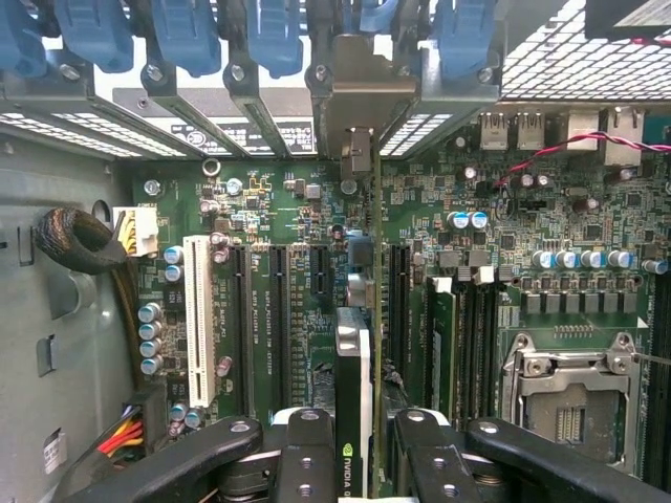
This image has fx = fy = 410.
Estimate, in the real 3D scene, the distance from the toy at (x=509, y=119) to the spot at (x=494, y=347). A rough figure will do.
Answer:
This photo doesn't show any toy.
Locate any blue clips with one point.
Answer:
(x=273, y=37)
Between the spot at (x=236, y=86) and the spot at (x=610, y=435), what's closest to the camera?
Answer:
the spot at (x=236, y=86)
Estimate depth: the spot at (x=243, y=78). A rough figure will do.
Answer:
100 millimetres
